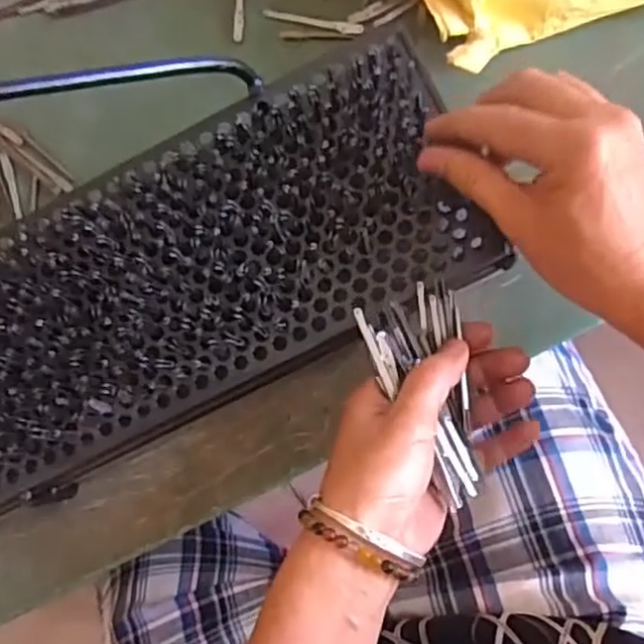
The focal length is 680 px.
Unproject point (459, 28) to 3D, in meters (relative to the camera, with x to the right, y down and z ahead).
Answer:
(0.080, -0.166, 0.411)

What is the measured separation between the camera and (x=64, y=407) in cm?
37.0

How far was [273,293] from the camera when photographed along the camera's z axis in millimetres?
369

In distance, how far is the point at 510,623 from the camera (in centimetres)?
36.7

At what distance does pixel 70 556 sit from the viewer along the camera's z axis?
0.426 meters

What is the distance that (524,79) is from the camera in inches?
12.23

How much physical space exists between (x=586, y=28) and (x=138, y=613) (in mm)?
503

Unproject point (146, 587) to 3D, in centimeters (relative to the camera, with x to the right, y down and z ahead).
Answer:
(-13.5, 20.7, 50.8)

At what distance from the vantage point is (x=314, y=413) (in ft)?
1.415

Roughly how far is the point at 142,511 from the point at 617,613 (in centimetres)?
29.8

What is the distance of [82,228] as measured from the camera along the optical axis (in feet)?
1.247

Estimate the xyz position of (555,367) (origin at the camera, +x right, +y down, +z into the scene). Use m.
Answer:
(0.163, 0.035, 0.474)

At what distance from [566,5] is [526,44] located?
0.030m

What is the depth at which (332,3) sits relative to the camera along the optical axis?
47.3 cm

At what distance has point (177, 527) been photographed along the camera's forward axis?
422 mm

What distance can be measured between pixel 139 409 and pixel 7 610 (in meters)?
0.180
